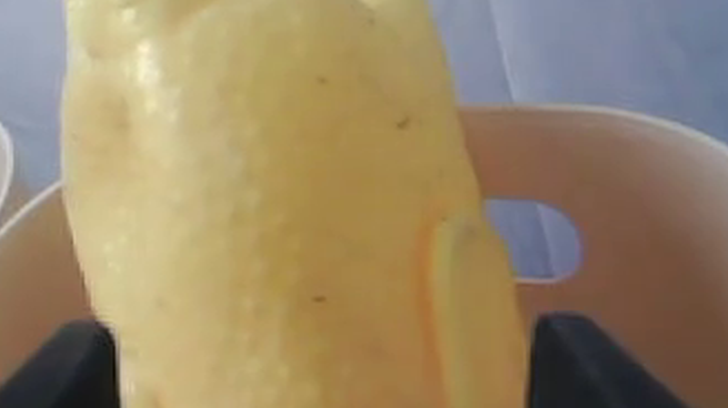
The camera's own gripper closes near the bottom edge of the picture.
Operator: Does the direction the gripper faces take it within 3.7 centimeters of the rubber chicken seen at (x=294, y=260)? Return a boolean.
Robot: true
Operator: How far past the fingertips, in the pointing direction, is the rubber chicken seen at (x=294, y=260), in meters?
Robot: 0.062 meters or so.
